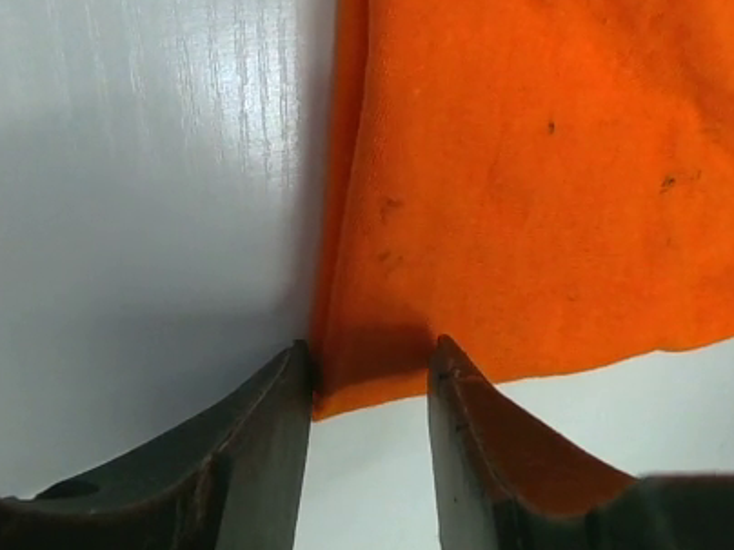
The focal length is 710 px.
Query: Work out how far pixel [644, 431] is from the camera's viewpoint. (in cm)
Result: That's 23.7 cm.
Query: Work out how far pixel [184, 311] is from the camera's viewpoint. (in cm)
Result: That's 13.1 cm.
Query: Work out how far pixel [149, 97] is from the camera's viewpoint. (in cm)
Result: That's 11.0 cm.
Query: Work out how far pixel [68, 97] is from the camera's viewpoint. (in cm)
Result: That's 10.5 cm.
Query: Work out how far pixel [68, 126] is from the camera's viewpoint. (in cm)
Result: That's 10.7 cm.
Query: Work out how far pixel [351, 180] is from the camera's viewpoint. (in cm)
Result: That's 12.6 cm.
